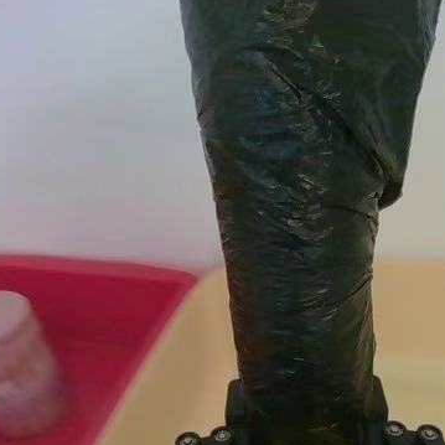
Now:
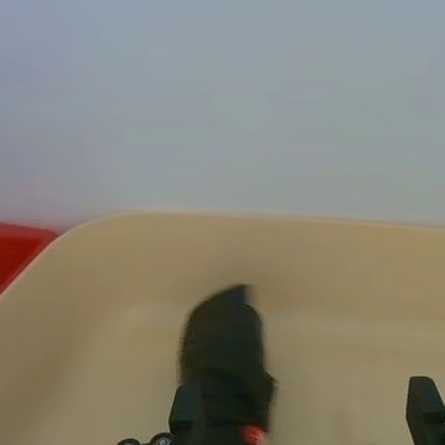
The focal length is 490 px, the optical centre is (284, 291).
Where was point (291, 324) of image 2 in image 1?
[420, 366]
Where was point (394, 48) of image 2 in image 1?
out of view
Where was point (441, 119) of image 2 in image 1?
out of view
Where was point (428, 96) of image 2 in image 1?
out of view
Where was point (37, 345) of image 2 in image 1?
[186, 387]
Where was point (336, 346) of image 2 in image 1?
out of view
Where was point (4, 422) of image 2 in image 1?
out of view
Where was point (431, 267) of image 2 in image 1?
out of view
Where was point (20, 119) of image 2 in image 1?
[169, 169]
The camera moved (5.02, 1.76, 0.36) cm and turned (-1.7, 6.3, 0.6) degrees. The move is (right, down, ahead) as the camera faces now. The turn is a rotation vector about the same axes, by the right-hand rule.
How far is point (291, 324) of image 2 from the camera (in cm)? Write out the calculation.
Same point in image 1: (420, 366)
Lens distortion: small
Corrected for the turn = (420, 366) rotated by (1.7, -6.3, -0.6) degrees = (364, 348)
Disparity in x = 364 - 291 = 73 px
Pixels from centre = 364 - 284 = 80 px
Depth = (focal length * move right - pixels from centre * move ahead) / disparity = (490 * 5.02 - 80 * 0.36) / 73 = (2459.8 - 28.8) / 73 = 2431 / 73 = 33.3 cm
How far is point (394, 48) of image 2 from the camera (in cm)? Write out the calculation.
Same point in image 1: out of view, so can't triangulate
Depth by eye ≈ 24.3 cm
